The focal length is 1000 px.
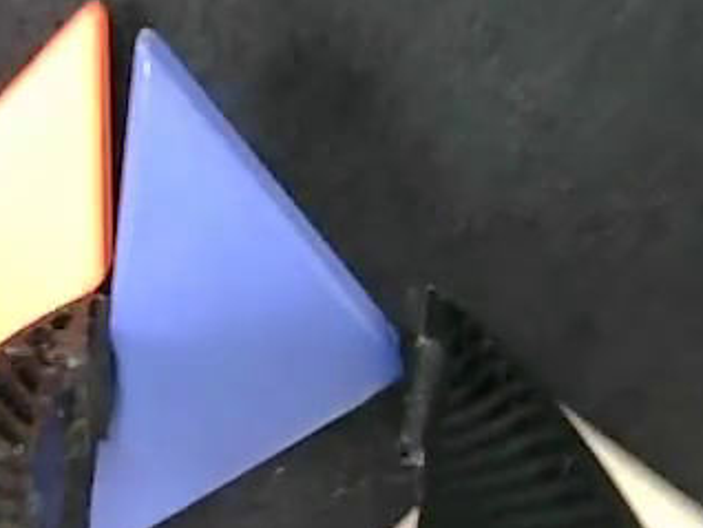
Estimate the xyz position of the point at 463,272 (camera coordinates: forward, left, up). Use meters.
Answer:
(0.147, -0.016, -0.001)

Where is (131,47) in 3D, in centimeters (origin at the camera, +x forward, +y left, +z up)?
(12.9, 2.9, 2.9)

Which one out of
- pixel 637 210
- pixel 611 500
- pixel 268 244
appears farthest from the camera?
pixel 637 210

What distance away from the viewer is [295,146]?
137mm

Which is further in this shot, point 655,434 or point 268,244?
point 655,434

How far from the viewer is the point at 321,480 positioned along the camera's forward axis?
156 mm

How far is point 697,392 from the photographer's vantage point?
0.158 meters

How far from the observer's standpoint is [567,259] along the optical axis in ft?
0.485

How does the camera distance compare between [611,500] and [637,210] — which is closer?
[611,500]

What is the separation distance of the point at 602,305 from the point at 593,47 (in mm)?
37

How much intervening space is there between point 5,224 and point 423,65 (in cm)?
6.1

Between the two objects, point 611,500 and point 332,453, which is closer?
point 611,500

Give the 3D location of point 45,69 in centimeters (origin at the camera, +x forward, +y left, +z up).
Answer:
(12.7, 4.0, 2.6)

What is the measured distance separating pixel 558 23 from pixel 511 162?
0.064 ft

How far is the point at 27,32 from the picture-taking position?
4.98 inches

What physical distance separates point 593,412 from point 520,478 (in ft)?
0.187

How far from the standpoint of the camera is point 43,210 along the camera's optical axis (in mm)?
134

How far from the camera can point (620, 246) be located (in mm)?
148

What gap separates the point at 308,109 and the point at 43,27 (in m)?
0.037

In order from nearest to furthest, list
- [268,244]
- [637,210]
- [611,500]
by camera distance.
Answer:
[611,500]
[268,244]
[637,210]

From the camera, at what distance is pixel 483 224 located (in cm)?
14.4

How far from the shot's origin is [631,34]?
0.451ft

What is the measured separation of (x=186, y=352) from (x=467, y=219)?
0.044m
